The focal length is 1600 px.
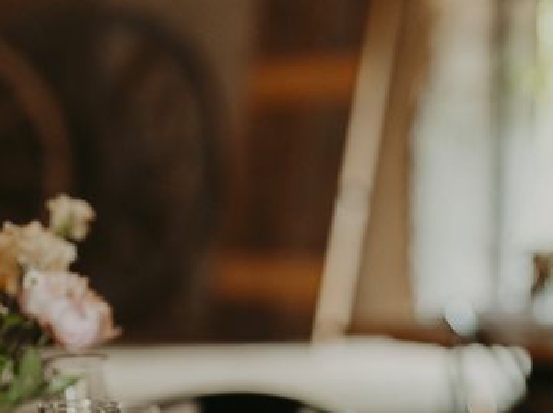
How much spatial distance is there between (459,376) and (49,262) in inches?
109

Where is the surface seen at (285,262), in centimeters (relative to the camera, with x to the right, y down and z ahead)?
(5, 28, 806)

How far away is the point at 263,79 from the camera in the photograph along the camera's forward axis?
27.4 ft

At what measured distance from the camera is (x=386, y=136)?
777 cm

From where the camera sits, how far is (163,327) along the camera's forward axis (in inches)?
361

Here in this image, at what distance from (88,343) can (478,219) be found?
5.78m

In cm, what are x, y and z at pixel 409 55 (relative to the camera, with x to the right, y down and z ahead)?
(66, -75, 784)

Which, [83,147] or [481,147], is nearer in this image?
[481,147]

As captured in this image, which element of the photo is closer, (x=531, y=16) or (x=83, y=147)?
(x=531, y=16)

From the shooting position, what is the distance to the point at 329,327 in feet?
25.4

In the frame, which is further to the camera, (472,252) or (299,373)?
(472,252)

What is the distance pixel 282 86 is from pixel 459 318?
12.8 ft

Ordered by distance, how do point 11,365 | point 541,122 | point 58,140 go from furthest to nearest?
point 58,140 > point 541,122 > point 11,365

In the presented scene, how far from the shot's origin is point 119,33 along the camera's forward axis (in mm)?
9561

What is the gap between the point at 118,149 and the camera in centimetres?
955

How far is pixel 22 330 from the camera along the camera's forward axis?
202cm

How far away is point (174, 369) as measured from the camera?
5836 mm

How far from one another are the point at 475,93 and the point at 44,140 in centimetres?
276

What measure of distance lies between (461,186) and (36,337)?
19.1 feet

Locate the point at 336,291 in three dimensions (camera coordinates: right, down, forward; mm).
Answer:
(290, 416, 7789)

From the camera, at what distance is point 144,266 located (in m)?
9.11

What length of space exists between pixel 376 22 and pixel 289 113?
0.72 m

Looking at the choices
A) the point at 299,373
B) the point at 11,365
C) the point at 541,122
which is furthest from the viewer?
the point at 541,122
